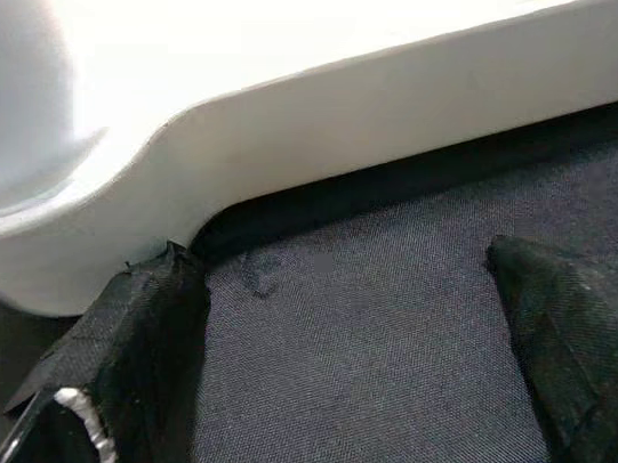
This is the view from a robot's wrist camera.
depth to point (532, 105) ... 10.6cm
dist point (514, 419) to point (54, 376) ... 7.6cm
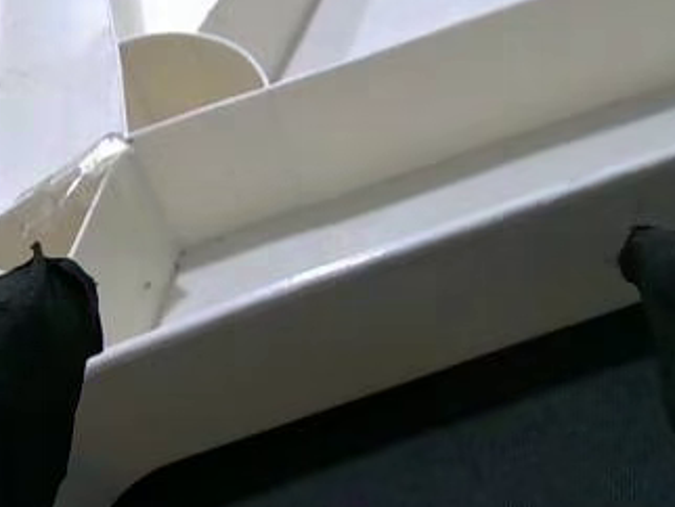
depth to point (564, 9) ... 17.5cm
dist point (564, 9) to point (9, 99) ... 17.4cm
